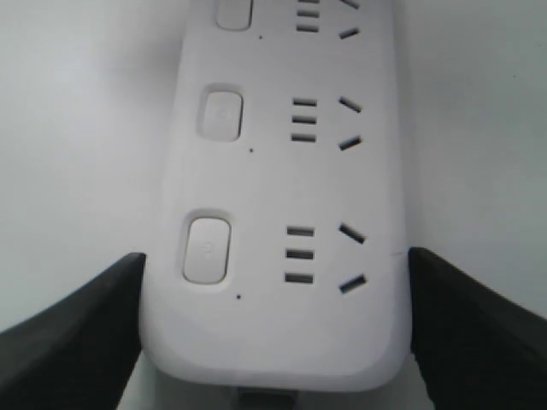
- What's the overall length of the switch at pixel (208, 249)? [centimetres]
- It measures roughly 1.7 cm.
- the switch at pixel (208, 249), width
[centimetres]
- Around 1.1 cm, I'd say.
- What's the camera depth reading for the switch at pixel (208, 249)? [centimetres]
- It's roughly 10.7 cm from the lens.
